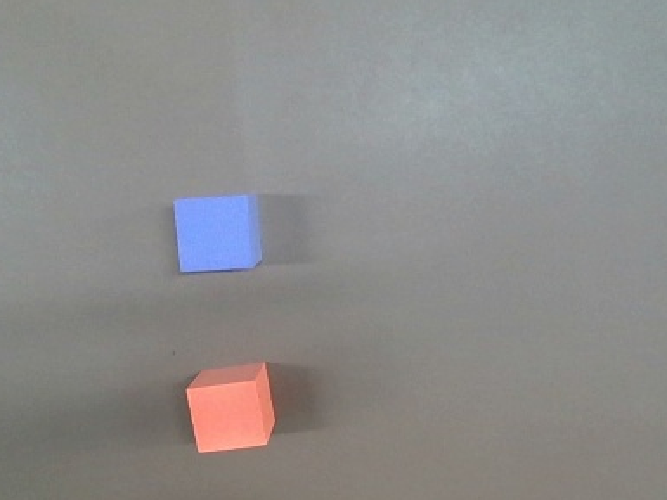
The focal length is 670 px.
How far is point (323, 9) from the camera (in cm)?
56.4
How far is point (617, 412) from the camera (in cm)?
63.4
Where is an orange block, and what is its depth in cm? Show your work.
Position in the image: (229, 397)
Edge pixels: (225, 367), (236, 449)
Span in the image = √((236 - 225)² + (449 - 367)²) = 83 px
Actual span ≈ 7.6 cm
Depth = focal length × actual span / span in the image = 670 × 7.6 / 83 = 61.3 cm
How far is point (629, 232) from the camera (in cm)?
59.6
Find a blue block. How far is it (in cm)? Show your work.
Position in the image: (219, 227)
Edge pixels: (177, 236), (259, 230)
Span in the image = √((259 - 177)² + (236 - 230)²) = 82 px
Actual span ≈ 6.7 cm
Depth = focal length × actual span / span in the image = 670 × 6.7 / 82 = 54.7 cm
